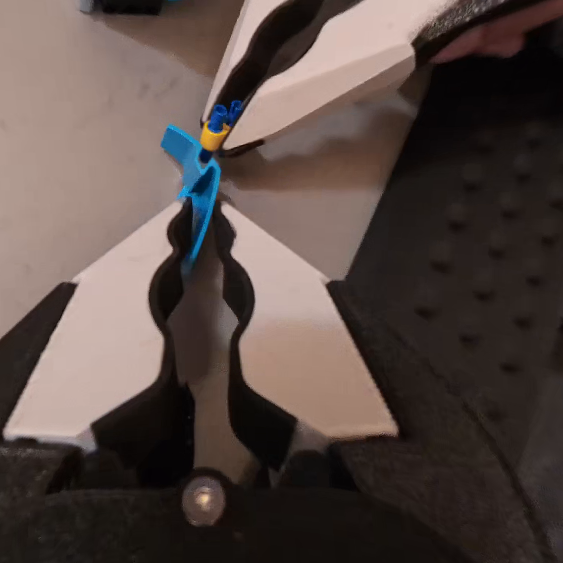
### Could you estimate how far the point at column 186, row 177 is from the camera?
14.4 centimeters.

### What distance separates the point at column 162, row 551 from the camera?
4.8 centimeters.

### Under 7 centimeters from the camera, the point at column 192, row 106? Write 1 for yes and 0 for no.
0

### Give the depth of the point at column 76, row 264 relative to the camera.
13.6 centimeters.

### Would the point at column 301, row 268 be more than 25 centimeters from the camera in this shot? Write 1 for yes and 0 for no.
0

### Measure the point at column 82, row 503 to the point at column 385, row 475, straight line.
4.2 centimeters.

